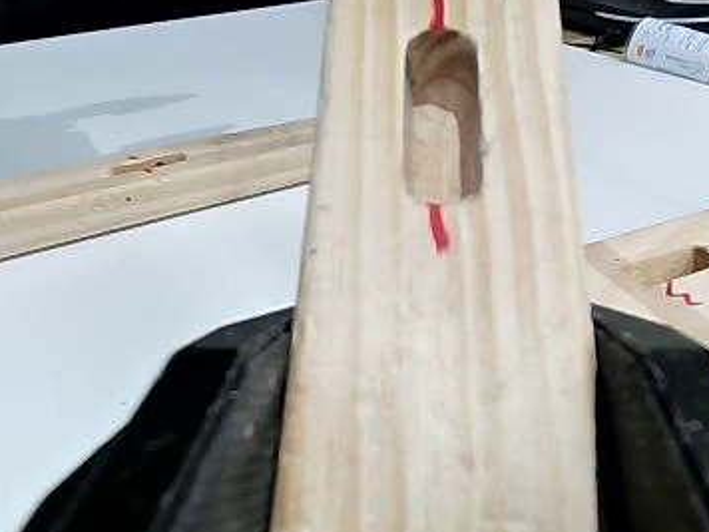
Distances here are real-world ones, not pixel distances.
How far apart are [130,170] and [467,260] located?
0.230m

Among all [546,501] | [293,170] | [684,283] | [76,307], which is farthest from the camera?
[293,170]

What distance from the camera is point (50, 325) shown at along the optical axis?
0.746 feet

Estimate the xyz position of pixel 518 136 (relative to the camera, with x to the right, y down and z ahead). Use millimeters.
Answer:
(24, -19, 88)

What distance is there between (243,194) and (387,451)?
0.236 meters

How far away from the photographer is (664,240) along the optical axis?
211 mm

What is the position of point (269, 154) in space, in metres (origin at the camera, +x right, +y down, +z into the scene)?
(-0.038, -0.052, 0.291)

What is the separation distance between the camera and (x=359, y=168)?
88 millimetres

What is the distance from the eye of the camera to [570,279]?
0.077 m

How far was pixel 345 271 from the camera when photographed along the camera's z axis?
0.081 m

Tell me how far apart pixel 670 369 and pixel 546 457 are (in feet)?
0.057

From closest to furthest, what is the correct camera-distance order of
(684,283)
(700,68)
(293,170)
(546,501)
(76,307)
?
(546,501) < (684,283) < (76,307) < (293,170) < (700,68)

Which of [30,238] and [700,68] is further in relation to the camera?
[700,68]

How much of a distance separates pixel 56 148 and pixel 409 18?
307mm

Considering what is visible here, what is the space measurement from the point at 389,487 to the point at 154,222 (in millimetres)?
235

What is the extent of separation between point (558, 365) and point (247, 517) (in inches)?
1.57

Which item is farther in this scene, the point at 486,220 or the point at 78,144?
the point at 78,144

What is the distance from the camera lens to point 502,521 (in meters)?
0.066

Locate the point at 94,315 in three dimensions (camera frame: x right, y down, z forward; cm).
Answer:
(-9.1, 1.8, 23.2)

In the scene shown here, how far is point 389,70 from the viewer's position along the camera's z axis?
0.095m

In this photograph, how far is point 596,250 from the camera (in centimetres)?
20.8

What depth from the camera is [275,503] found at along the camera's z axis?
0.072 metres
